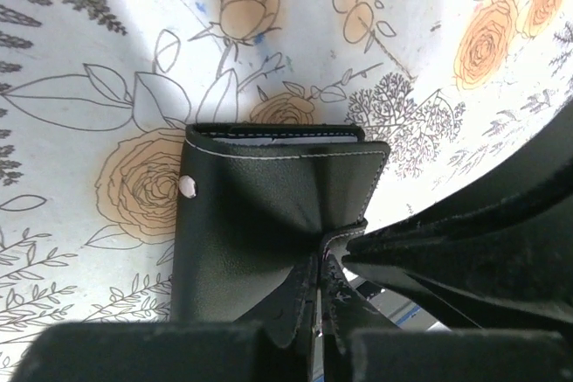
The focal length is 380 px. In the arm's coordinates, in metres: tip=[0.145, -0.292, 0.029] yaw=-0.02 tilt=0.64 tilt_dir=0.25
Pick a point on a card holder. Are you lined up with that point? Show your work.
Card holder: pixel (256, 219)
Going straight down, the gripper lands at: (289, 232)
Error right in the picture ≈ -0.021 m
Error up in the picture ≈ 0.031 m
Picture right, in the arm's axes = (cos(yaw), sin(yaw)) = (cos(-0.02), sin(-0.02)) = (1.000, -0.020)
Picture up, in the arm's axes = (-sin(yaw), cos(yaw)) = (0.020, 1.000)
Move = error right × picture right + error up × picture up = -0.021 × (1.000, -0.020) + 0.031 × (0.020, 1.000) = (-0.020, 0.031) m
Target = tip + move = (0.145, -0.292) + (-0.020, 0.031) = (0.125, -0.261) m
Distance to move = √((-0.020)² + 0.031²) = 0.037 m
Lined up (within 0.02 m)? 0.037 ≥ 0.02, so no
